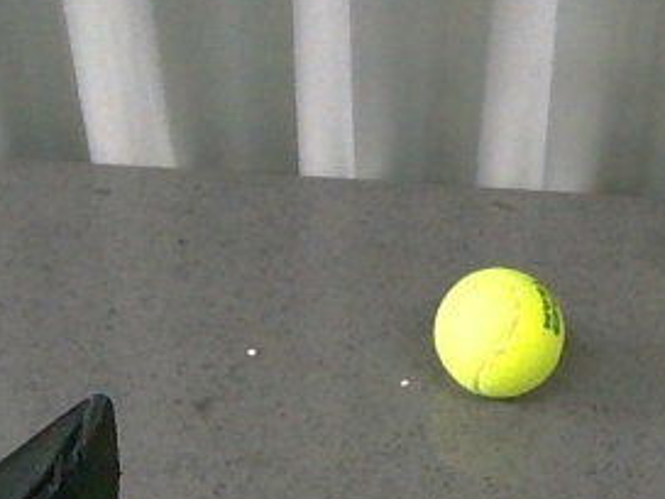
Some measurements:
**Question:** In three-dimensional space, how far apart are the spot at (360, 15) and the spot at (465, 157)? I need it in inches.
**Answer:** 5.4 inches

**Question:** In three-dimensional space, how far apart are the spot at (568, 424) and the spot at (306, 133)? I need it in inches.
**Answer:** 12.5 inches

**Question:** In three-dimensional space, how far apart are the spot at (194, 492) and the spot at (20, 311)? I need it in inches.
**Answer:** 7.2 inches

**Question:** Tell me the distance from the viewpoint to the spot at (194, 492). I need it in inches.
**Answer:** 18.0 inches

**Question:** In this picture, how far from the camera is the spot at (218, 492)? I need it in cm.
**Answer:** 45.7 centimeters

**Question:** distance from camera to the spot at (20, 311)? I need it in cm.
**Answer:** 57.7 centimeters

